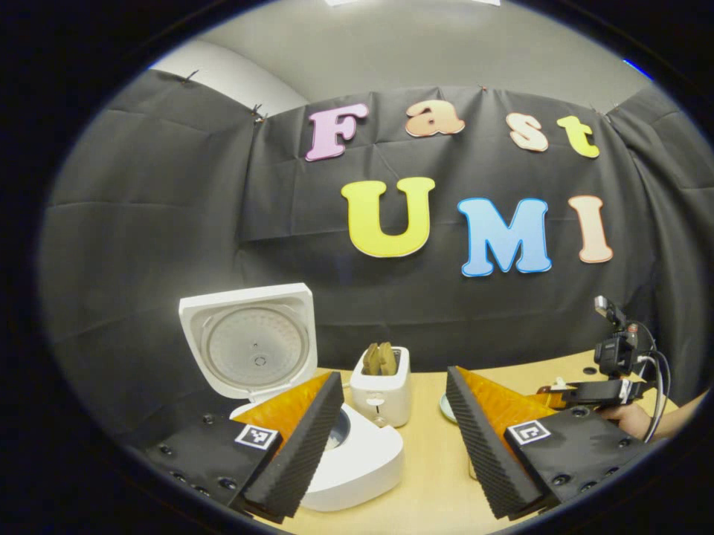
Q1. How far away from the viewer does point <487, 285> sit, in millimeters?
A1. Around 756 mm.

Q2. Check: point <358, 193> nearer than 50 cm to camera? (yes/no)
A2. no

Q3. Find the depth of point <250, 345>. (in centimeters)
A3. That's 40.3 cm.

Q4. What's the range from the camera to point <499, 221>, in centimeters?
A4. It's about 72.9 cm away.

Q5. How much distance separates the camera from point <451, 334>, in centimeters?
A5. Roughly 80.4 cm from the viewpoint.

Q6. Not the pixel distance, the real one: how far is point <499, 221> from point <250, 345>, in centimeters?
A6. That's roughly 86.6 cm.

